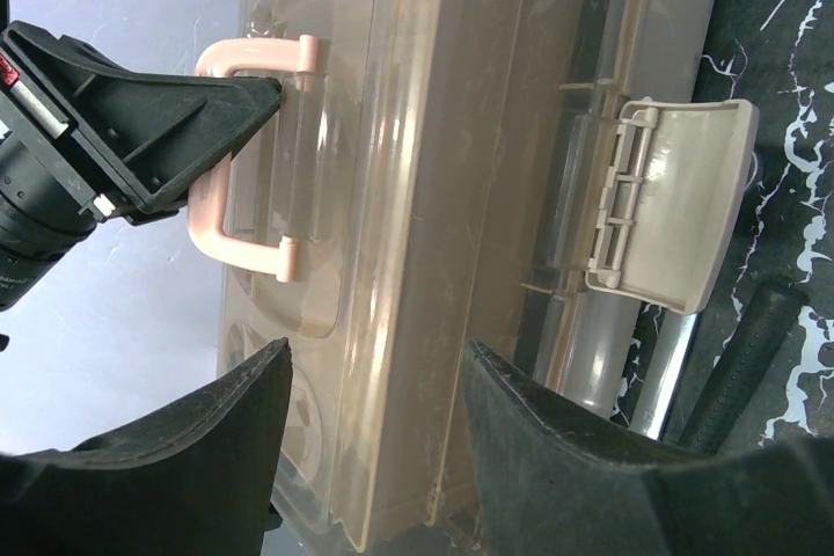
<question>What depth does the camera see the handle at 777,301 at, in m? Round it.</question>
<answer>0.27 meters</answer>
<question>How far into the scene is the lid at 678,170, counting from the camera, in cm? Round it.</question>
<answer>21 centimeters</answer>
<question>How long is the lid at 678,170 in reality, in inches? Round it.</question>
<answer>3 inches</answer>
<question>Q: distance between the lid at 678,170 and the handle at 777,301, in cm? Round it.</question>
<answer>11 centimeters</answer>
